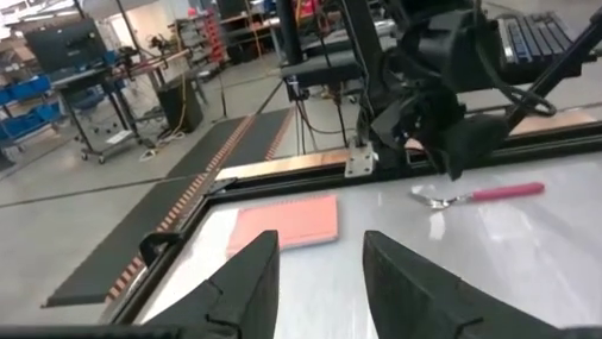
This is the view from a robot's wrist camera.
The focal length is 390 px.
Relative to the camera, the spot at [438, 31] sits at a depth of 39.8 cm.
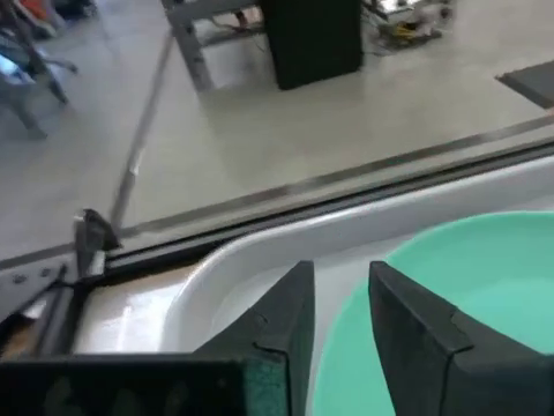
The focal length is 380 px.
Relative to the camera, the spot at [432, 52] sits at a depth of 232.2 cm.
